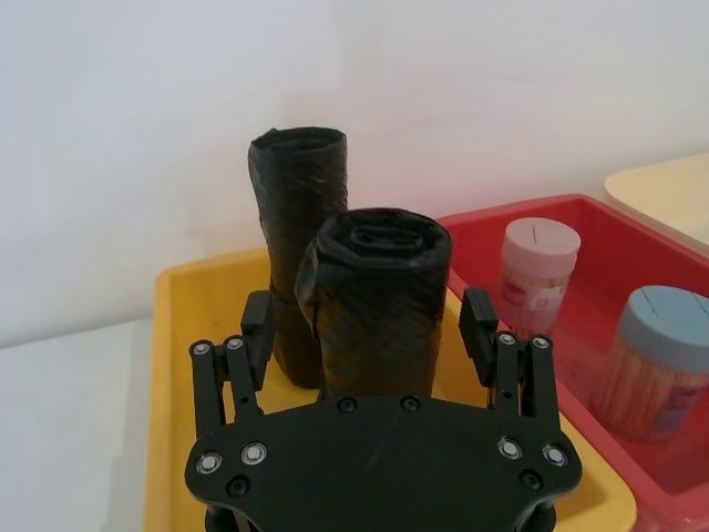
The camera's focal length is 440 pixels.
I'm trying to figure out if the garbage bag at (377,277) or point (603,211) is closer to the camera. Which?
The garbage bag at (377,277)
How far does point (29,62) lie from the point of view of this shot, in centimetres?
25.6 centimetres
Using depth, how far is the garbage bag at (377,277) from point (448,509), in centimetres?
6.6 centimetres
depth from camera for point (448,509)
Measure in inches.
3.6 inches
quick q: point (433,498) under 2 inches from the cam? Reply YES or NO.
NO
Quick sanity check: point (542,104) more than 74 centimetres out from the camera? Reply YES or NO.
NO
